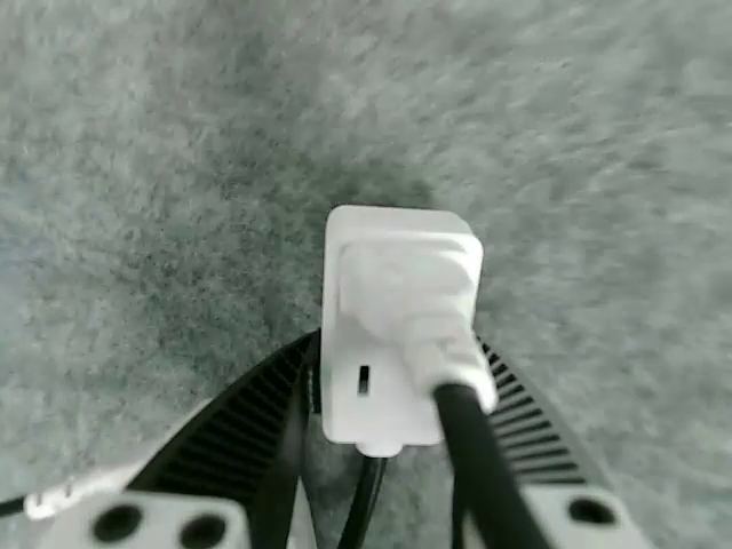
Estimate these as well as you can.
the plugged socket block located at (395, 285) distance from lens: 99 mm
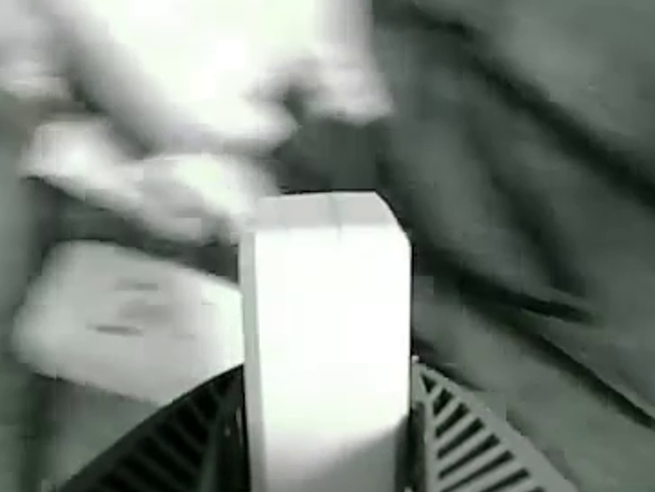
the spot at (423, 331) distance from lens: 208 mm
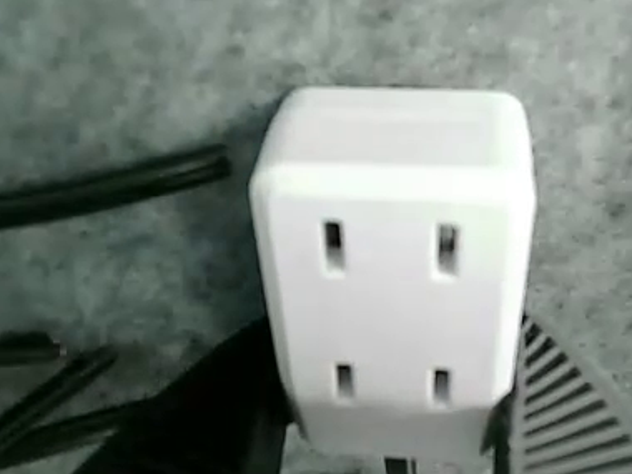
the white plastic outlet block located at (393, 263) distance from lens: 89 mm
